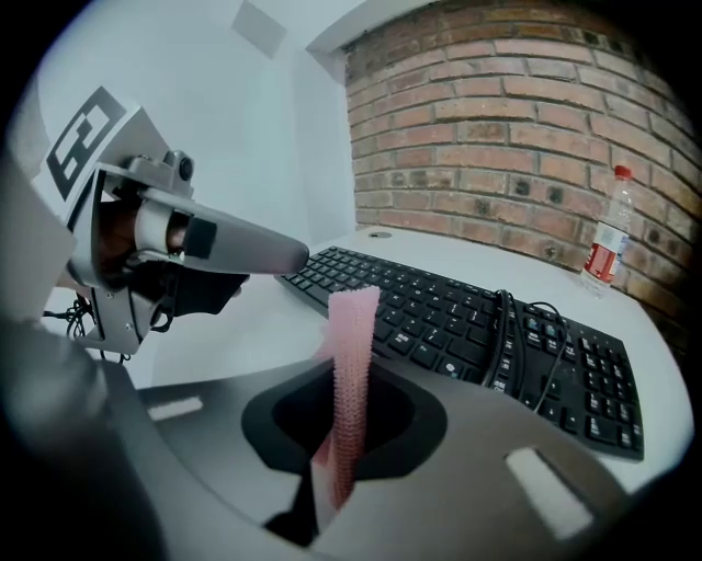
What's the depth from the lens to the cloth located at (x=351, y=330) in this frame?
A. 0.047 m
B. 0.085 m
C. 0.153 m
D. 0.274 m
B. 0.085 m
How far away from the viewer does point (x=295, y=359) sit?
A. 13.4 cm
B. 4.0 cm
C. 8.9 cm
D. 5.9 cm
A. 13.4 cm
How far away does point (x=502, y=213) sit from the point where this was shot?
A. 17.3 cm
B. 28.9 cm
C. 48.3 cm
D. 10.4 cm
B. 28.9 cm
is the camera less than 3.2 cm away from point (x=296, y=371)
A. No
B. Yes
A. No
